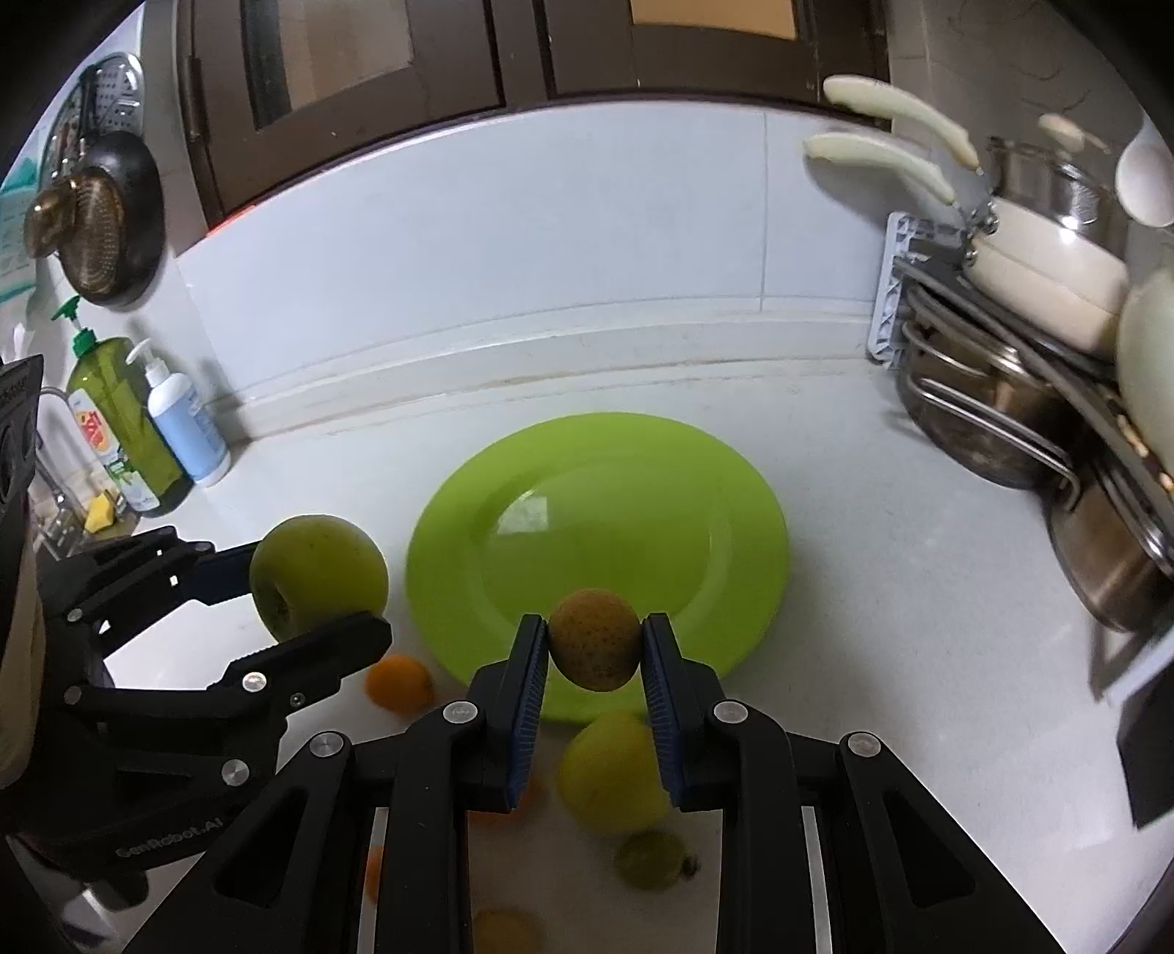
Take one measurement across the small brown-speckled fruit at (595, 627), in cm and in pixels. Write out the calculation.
Actual span ≈ 2.9 cm
Opposite edges: (595, 588), (595, 693)
Span in the image = 693 - 588 = 105 px
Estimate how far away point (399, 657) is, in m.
0.202
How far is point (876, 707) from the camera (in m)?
0.178
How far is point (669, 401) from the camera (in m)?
0.370
